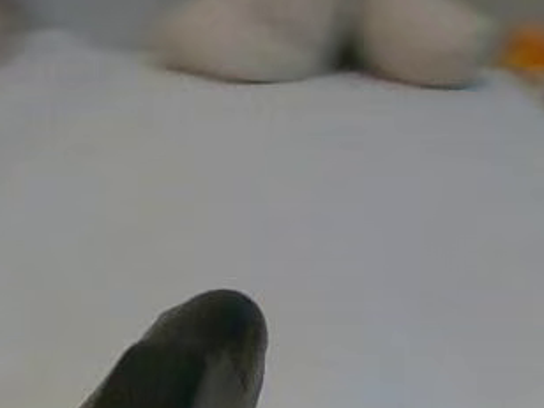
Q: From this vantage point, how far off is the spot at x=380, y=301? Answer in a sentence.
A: Its depth is about 46.6 centimetres.
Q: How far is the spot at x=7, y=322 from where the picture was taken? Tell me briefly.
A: About 43.5 centimetres.
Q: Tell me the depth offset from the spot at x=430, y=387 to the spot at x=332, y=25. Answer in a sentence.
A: My estimate is 65.3 centimetres.
